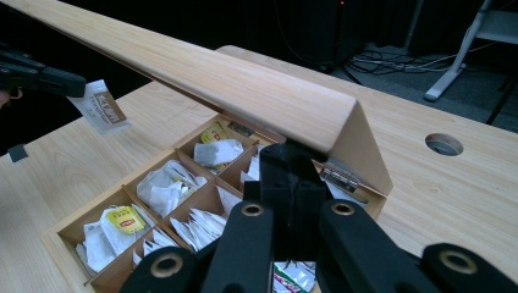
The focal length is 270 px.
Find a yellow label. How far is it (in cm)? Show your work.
Position in the image: (125, 219)
Opposite edges: (118, 227), (134, 211)
Size in pixels = sqrt((134 - 118)^2 + (227 - 211)^2) = 23 px
Physical size: about 2.2 cm
Depth = focal length * physical size / size in pixels = 270 * 2.2 / 23 = 25.8 cm
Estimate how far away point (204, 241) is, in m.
0.233
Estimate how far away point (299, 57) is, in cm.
196.0
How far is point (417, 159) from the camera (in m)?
0.373
